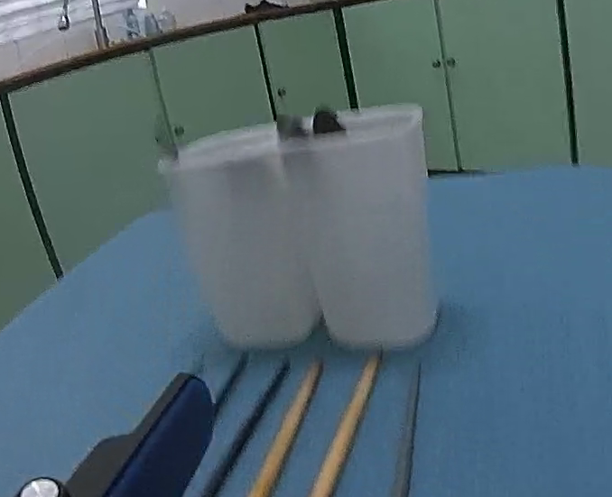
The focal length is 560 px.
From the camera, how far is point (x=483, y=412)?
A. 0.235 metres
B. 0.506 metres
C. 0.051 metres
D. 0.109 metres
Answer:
A. 0.235 metres
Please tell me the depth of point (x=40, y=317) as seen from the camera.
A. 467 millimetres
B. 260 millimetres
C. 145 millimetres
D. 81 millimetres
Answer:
A. 467 millimetres
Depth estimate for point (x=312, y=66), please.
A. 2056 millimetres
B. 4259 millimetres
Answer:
A. 2056 millimetres
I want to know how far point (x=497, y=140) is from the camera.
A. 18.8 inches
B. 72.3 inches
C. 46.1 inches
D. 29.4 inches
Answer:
B. 72.3 inches
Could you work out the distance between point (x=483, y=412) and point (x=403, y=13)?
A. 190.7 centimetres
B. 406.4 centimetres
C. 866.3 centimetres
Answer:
A. 190.7 centimetres
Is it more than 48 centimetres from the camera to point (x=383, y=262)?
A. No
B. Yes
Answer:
A. No
